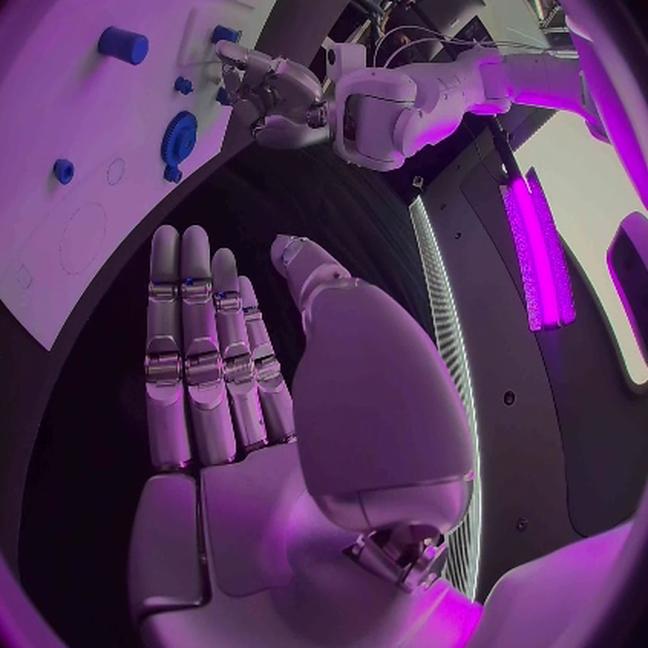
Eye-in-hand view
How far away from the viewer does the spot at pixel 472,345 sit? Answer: 1.39 m
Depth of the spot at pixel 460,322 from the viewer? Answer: 1.55 m
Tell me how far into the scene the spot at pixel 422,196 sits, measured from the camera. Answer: 2.60 m
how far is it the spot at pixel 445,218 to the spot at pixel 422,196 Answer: 0.69 m
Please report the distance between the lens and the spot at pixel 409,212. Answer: 2.67 m
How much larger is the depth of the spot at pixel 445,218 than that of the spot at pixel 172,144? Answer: 1.92 m
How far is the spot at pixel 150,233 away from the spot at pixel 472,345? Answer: 1.85 m
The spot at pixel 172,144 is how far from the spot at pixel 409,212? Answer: 3.07 m
